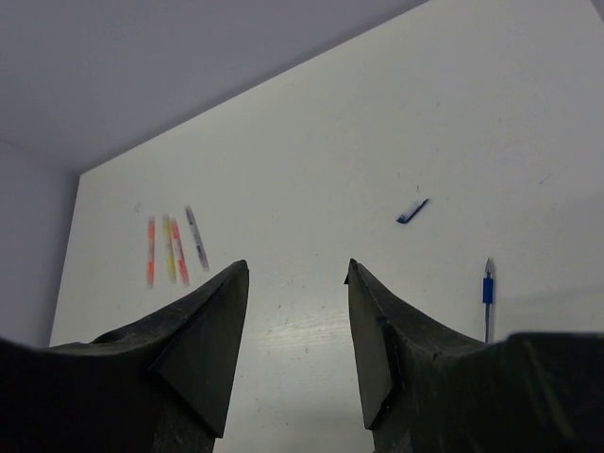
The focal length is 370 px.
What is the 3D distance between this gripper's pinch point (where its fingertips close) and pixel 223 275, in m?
0.03

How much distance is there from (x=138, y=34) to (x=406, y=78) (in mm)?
461

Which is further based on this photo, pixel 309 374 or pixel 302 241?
pixel 302 241

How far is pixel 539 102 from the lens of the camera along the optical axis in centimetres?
46.7

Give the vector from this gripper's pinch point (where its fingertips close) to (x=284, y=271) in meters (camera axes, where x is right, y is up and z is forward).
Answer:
(-0.034, -0.053, 0.422)

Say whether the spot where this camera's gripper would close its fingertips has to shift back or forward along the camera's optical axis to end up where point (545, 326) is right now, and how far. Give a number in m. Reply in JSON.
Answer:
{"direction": "forward", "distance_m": 0.242}

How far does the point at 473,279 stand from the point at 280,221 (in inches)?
11.87

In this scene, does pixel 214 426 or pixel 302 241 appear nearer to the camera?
pixel 214 426

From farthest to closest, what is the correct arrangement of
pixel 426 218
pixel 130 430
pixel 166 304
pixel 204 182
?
pixel 204 182
pixel 166 304
pixel 426 218
pixel 130 430

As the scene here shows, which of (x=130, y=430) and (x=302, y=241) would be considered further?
(x=302, y=241)

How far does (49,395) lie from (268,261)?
0.55m

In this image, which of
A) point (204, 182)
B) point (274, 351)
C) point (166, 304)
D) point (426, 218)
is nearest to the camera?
point (426, 218)

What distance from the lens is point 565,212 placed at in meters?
0.41

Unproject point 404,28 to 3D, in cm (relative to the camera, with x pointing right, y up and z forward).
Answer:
(15.7, 32.5, 60.9)

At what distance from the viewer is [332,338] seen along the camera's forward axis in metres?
0.50

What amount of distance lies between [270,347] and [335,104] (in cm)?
40.7

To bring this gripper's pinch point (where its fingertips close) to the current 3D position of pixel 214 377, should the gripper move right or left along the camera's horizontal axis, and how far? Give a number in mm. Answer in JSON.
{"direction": "left", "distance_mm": 20}

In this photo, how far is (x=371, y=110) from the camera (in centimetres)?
58.9

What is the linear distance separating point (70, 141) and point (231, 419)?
74.2 cm

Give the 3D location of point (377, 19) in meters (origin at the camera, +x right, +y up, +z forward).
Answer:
(0.117, 0.357, 0.639)

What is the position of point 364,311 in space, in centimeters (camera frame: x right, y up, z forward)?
(1.5, -2.4, 10.3)

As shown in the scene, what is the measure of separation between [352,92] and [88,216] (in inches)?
27.40

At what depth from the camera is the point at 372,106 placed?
590 millimetres

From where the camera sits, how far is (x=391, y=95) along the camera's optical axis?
1.900 feet

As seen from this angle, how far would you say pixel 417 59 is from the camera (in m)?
0.58

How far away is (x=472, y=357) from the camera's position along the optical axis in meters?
0.04

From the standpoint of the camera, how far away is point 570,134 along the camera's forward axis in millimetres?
438
